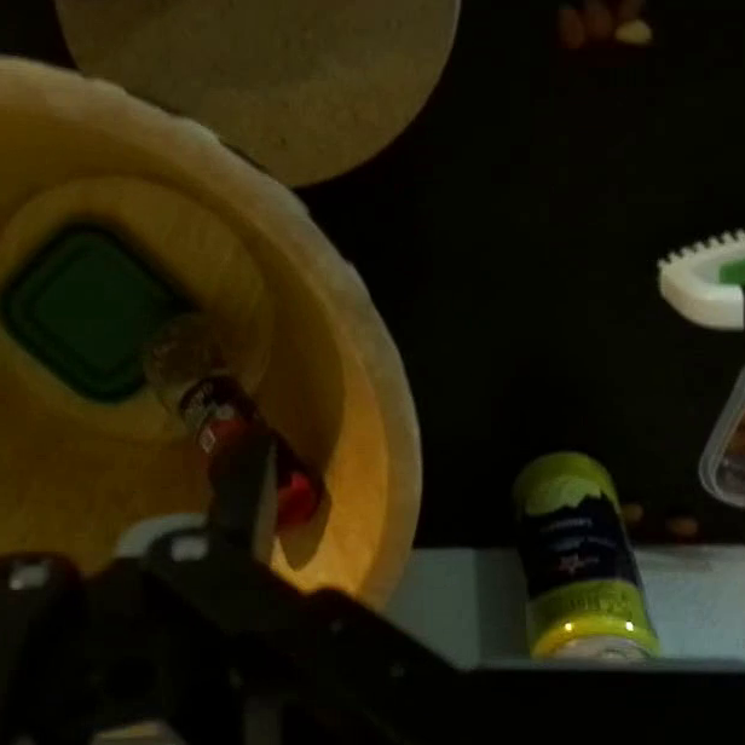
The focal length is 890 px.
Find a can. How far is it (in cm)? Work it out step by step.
Position in the image: (592, 623)
Opposite edges: (524, 564), (631, 552)
Apparent size = sqrt((631 - 524)^2 + (564 - 552)^2) = 108 px
Actual size: about 5.0 cm
Depth = focal length * actual size / apparent size = 890 * 5.0 / 108 = 41.2 cm
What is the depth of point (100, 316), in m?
0.467
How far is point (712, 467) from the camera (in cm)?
46.5
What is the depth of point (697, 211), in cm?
42.7
